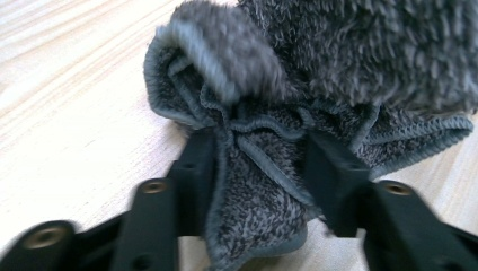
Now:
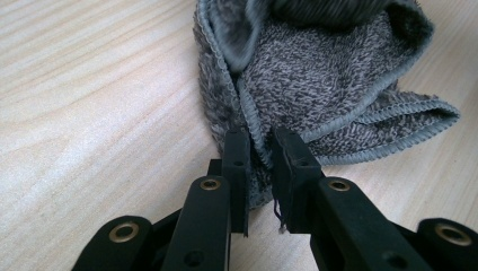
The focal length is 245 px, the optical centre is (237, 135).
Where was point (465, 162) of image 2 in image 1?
hidden
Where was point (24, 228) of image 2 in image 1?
out of view
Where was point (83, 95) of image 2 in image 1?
[25, 52]
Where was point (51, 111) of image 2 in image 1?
out of view
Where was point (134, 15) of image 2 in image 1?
out of view
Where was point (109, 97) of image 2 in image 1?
[47, 52]
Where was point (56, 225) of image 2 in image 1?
out of view
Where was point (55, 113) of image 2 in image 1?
out of view
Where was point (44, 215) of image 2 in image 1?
out of view
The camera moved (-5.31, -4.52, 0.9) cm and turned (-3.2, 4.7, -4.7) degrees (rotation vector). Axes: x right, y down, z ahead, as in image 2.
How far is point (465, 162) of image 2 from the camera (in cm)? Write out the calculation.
Same point in image 1: hidden, so can't triangulate
Depth by eye ≈ 13.6 cm
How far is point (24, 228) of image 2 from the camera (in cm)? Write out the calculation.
Same point in image 1: out of view, so can't triangulate
Depth by eye ≈ 9.0 cm
